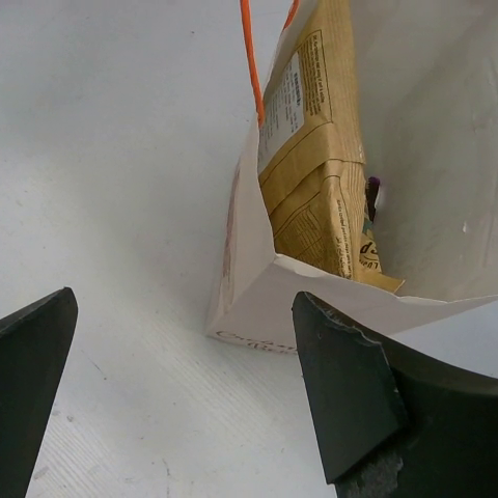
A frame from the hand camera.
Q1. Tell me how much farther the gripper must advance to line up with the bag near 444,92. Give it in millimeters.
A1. 198

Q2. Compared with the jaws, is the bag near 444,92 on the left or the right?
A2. right

